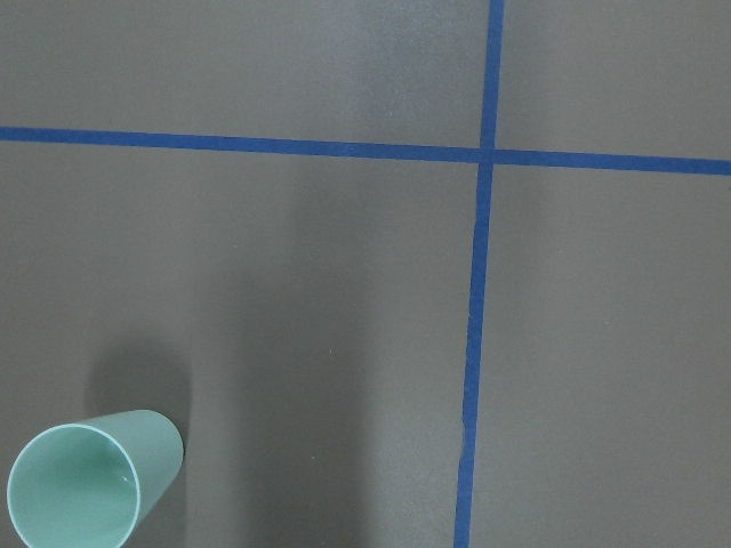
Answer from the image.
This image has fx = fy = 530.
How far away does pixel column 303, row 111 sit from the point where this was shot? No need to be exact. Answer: 15 inches.
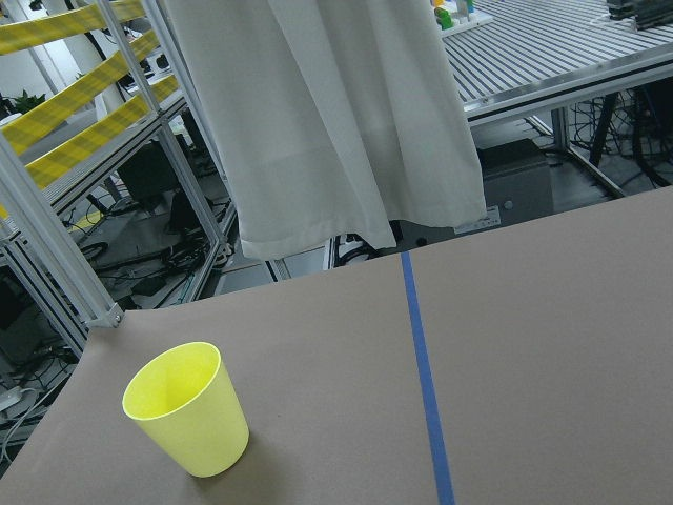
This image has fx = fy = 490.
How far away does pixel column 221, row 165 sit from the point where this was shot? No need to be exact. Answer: 45 inches.
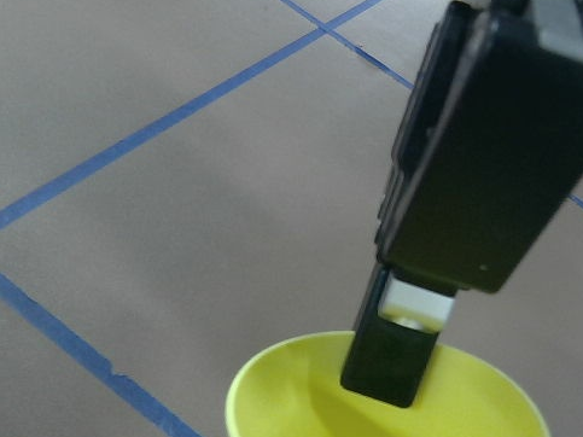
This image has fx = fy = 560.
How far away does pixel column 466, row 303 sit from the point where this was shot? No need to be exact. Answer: 15 inches.
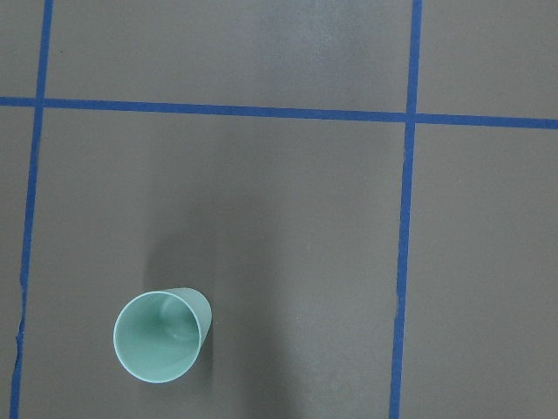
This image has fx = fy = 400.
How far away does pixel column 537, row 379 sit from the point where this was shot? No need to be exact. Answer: 16 inches.
